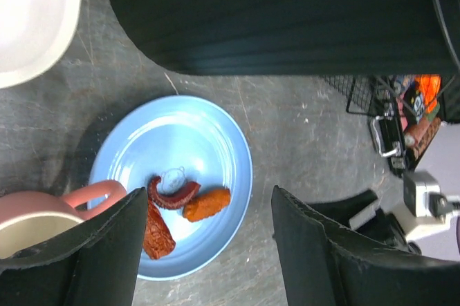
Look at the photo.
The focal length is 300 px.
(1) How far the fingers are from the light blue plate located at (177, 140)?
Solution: 19.1 cm
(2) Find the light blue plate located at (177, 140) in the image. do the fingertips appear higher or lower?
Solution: lower
